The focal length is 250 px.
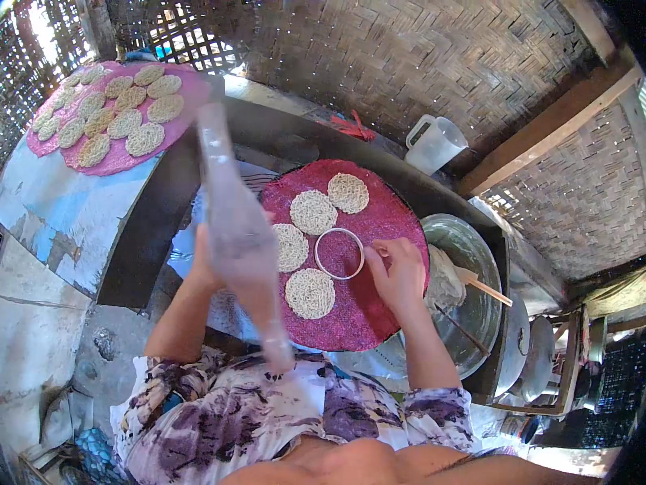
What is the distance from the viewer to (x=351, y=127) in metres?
0.658

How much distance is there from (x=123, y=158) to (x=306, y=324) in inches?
17.17

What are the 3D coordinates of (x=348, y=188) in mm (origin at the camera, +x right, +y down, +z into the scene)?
(49, -101, 462)

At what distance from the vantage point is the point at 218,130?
190mm

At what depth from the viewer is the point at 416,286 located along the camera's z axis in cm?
32.6

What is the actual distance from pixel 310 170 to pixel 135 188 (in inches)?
12.48

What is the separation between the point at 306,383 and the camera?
11.26 inches

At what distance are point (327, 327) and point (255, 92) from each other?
25.94 inches

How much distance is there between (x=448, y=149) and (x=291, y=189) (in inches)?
17.84

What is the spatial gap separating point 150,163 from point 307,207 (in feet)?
0.952

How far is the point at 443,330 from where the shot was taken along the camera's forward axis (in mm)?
685

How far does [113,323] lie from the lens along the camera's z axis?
3.158 feet

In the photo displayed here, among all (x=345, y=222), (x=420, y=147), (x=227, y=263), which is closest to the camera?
(x=227, y=263)

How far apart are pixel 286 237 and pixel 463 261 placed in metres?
0.575

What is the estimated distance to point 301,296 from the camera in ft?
1.235

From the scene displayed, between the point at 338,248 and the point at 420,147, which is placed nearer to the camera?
the point at 338,248

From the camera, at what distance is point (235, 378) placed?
0.867ft

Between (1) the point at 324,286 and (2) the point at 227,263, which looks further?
(1) the point at 324,286

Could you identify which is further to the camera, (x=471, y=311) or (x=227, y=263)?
(x=471, y=311)

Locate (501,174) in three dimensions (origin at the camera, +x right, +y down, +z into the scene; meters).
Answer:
(0.523, -0.194, 0.562)

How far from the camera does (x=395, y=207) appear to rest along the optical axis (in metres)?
0.485

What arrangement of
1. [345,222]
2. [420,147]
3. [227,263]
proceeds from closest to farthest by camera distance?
[227,263]
[345,222]
[420,147]

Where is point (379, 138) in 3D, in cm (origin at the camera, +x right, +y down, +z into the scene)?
(17.7, -31.7, 70.4)
